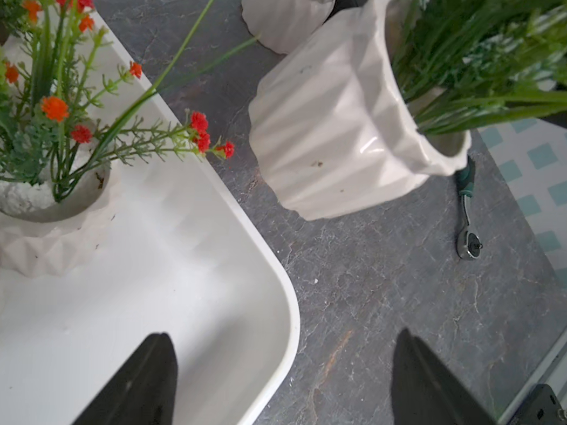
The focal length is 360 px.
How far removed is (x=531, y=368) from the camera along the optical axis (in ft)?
1.61

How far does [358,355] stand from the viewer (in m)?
0.35

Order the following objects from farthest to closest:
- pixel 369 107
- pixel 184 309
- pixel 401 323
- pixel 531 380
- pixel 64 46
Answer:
pixel 531 380 > pixel 401 323 > pixel 184 309 > pixel 369 107 > pixel 64 46

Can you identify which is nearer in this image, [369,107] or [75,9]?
[75,9]

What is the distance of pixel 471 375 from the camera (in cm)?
42.9

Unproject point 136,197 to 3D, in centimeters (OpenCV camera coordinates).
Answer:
(-10.8, -1.0, 25.3)

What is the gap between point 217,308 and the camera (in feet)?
0.84

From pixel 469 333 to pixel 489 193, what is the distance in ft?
0.75

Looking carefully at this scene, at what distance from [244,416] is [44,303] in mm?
147

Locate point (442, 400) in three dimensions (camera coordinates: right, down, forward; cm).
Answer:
(3.0, 3.4, 7.2)

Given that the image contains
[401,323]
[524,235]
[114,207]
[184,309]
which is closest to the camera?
[114,207]

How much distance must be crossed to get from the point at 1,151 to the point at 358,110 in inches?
5.90

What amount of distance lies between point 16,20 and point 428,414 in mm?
184

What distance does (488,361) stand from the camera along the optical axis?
0.45 m

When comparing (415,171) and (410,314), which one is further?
(410,314)

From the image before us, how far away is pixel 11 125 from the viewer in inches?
4.76

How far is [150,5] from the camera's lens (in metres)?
0.34

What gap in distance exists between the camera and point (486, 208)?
572 mm

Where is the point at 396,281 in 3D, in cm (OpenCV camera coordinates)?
(11.8, 7.1, 41.0)

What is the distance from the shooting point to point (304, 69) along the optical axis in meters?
0.19

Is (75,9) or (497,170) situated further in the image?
(497,170)

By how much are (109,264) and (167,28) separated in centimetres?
21.8

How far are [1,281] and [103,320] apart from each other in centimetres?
6.8
